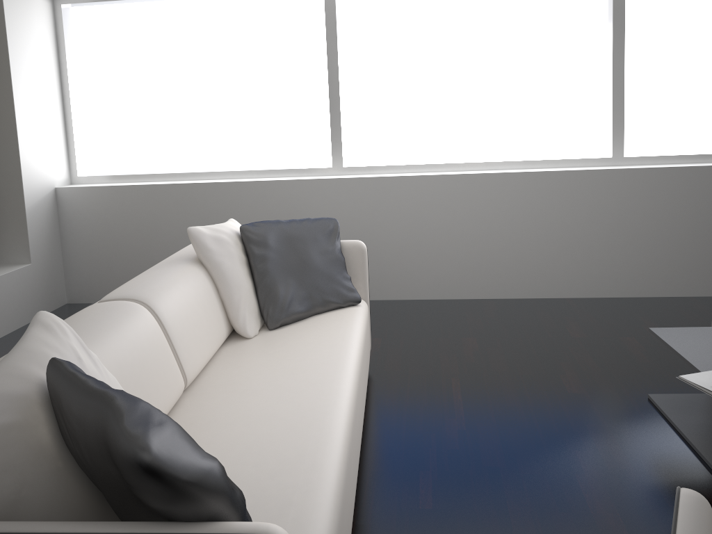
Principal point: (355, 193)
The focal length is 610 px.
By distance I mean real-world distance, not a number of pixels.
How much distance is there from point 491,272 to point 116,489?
11.3 ft

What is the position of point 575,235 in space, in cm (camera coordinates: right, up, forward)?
(147, -28, 410)

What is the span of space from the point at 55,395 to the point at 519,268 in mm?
3434

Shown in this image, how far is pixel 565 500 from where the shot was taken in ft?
6.51

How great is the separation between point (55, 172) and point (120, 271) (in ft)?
2.83

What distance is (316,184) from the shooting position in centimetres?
425

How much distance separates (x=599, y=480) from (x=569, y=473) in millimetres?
99

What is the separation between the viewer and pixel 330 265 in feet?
9.56

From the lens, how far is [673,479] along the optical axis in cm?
207

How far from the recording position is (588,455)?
2.24 m

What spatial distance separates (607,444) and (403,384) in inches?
37.1

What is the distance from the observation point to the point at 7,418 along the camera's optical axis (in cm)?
115

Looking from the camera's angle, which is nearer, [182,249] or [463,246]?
[182,249]

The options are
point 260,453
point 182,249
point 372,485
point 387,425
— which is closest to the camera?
point 260,453

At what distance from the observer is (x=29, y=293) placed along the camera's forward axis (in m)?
4.14

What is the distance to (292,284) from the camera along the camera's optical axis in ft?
9.08

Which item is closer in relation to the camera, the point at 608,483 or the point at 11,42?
the point at 608,483

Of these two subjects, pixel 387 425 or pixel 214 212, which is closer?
pixel 387 425

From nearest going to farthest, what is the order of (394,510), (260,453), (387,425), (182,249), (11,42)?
(260,453) < (394,510) < (387,425) < (182,249) < (11,42)

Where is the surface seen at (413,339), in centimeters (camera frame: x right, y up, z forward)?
(33, -84, 350)

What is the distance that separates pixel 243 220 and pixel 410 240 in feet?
3.89

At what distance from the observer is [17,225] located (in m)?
4.15

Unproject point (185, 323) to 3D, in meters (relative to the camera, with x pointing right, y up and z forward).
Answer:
(-0.61, -0.46, 2.18)
